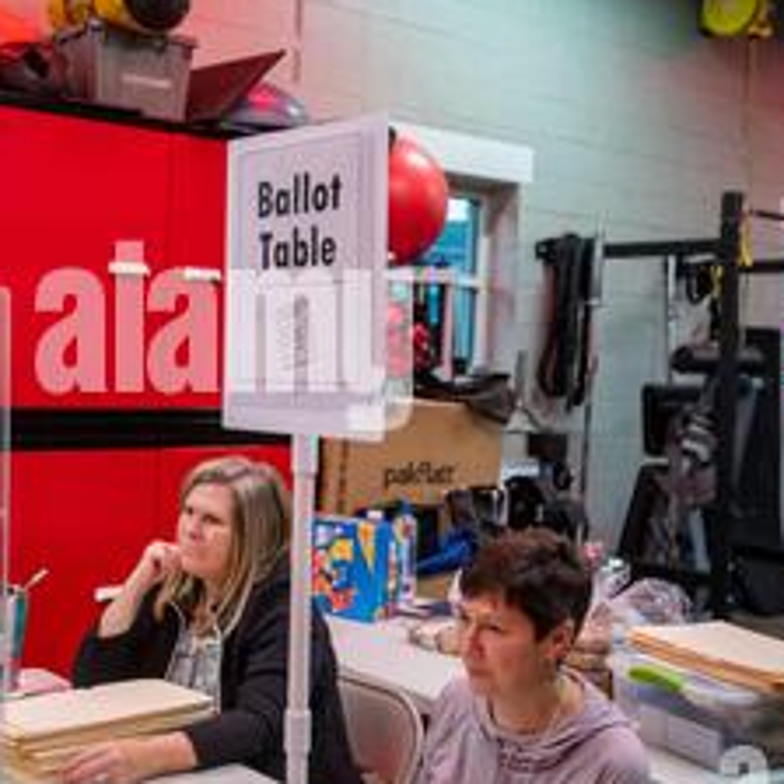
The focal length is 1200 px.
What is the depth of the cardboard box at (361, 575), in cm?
303.1
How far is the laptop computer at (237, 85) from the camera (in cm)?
383.6
